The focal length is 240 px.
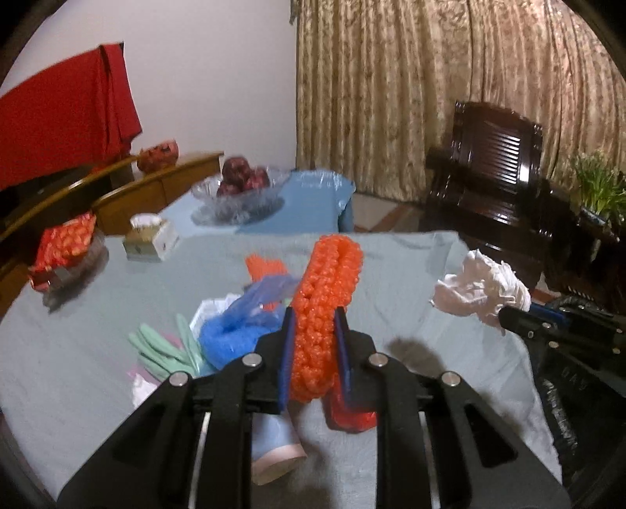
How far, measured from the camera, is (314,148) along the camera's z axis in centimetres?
232.2

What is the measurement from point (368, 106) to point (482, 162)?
3.605ft

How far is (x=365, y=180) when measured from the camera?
218.8 centimetres

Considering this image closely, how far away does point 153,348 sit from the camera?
205 millimetres

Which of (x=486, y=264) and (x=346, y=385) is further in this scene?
(x=486, y=264)

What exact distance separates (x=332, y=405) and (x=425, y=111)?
212.4cm

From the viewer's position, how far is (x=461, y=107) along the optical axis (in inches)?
48.49

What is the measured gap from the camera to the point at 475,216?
102.7cm

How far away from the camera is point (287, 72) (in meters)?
1.895

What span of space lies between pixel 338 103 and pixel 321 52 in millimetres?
608

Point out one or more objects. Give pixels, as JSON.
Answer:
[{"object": "orange net", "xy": [323, 309]}, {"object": "table", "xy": [98, 313]}]

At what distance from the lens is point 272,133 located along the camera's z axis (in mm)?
2085

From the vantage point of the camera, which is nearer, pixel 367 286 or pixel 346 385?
pixel 346 385

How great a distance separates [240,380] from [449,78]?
2132 millimetres

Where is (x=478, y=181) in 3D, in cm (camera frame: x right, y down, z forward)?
(113.4, -52.6, 134.6)

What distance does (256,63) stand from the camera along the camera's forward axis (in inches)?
62.01

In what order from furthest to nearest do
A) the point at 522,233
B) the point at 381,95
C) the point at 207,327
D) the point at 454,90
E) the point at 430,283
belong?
the point at 381,95 > the point at 454,90 > the point at 522,233 > the point at 430,283 > the point at 207,327

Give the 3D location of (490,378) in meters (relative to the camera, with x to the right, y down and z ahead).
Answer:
(0.207, 0.144, 0.202)
